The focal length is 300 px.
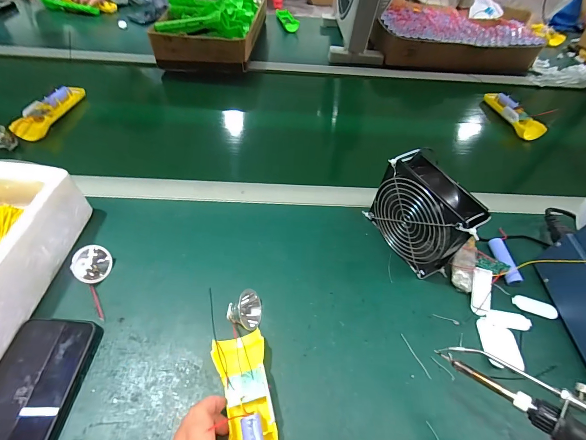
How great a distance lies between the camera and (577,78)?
30.21 inches

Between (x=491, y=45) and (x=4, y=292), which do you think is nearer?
(x=4, y=292)

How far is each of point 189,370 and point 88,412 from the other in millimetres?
95

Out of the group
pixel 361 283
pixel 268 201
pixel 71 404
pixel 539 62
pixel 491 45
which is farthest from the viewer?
pixel 539 62

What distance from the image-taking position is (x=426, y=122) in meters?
1.356

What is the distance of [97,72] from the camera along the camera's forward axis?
1136mm

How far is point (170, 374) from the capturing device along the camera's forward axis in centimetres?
31.1

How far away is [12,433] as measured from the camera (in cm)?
31.7

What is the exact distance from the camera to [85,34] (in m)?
0.966

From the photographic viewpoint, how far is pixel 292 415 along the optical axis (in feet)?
0.968

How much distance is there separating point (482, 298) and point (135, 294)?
1.410ft

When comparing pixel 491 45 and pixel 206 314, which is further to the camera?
pixel 491 45

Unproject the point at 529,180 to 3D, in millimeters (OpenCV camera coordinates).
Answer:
(774, -129, 971)

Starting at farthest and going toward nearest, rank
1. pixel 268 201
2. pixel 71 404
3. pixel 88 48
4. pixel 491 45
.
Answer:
1. pixel 88 48
2. pixel 491 45
3. pixel 268 201
4. pixel 71 404

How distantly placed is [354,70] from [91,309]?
80.0 centimetres

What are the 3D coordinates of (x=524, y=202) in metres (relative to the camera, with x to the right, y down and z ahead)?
(0.365, -0.027, 0.468)

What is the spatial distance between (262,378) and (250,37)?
0.681 m

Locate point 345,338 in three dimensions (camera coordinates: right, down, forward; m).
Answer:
(0.061, 0.137, 0.344)

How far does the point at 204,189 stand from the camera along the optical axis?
476mm

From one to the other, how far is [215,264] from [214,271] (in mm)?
11

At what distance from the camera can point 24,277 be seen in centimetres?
32.0

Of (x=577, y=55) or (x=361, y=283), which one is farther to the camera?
(x=577, y=55)

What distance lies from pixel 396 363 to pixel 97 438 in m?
0.304
